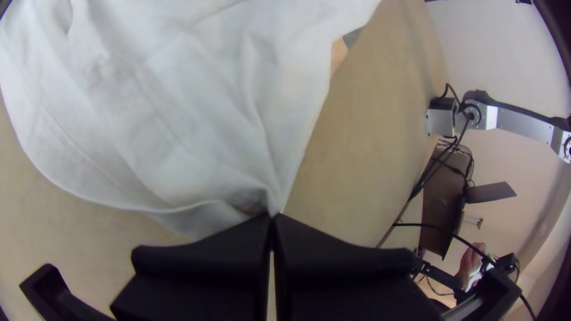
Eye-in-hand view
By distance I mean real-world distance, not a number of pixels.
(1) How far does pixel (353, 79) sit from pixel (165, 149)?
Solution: About 185 mm.
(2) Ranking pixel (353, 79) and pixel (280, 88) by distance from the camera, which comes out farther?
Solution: Probably pixel (353, 79).
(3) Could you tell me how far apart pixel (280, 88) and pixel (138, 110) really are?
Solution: It comes to 99 mm.
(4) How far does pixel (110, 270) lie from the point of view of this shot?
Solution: That's 108 mm.
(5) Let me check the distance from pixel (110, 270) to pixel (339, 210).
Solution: About 231 mm, straight-line.
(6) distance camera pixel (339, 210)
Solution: It's roughly 213 mm from the lens.
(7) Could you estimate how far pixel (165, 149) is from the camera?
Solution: Pixel (165, 149) sits about 118 mm away.
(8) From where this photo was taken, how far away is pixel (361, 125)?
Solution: It's about 205 mm away.
